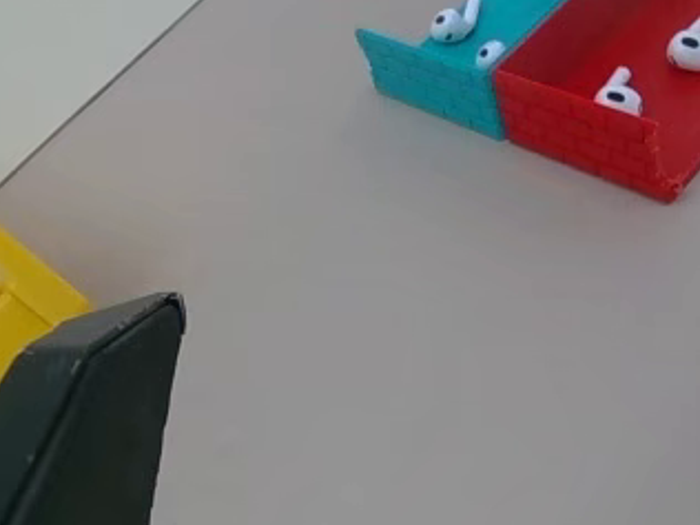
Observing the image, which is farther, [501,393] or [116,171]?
[116,171]

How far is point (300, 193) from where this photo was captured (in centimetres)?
35.2

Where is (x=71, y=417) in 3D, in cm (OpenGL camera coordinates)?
(-2.3, -1.3, -7.1)

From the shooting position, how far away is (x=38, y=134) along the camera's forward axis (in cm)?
44.4

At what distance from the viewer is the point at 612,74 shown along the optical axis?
33.5 cm

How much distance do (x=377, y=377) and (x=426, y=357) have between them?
0.017 meters

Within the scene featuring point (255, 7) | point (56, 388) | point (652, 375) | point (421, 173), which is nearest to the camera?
point (56, 388)

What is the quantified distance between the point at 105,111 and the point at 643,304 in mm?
289

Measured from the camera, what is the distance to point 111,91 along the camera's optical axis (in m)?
0.451

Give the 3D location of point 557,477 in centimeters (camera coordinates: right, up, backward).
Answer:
(5.7, -6.0, -24.0)

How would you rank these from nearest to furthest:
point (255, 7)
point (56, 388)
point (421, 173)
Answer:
point (56, 388) → point (421, 173) → point (255, 7)

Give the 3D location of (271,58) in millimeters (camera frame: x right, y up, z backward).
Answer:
(-38, 98, -424)

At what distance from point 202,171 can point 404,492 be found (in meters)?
0.186

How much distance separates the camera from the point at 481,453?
0.829 ft

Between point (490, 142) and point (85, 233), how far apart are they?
0.578 feet

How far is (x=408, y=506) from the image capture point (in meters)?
0.249

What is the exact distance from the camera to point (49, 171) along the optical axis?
16.49 inches

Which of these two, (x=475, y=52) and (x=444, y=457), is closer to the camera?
(x=444, y=457)

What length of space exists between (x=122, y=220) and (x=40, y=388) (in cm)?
31.3

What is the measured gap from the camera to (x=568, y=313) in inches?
10.79

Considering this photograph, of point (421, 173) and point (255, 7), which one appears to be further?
point (255, 7)

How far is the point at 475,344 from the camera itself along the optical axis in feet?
0.912

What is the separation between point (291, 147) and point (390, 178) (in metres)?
0.056
